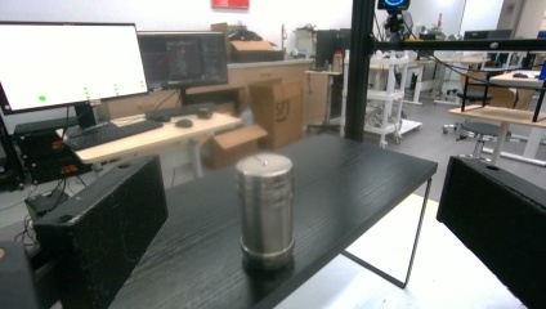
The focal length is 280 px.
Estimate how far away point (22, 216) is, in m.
1.826
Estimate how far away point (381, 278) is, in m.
0.472
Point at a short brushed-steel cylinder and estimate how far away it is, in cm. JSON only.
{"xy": [265, 209], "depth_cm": 19.0}
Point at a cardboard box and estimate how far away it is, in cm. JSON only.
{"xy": [281, 110], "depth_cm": 275.7}
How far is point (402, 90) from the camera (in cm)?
296.1
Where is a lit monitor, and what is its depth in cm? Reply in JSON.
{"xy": [68, 58], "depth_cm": 125.1}
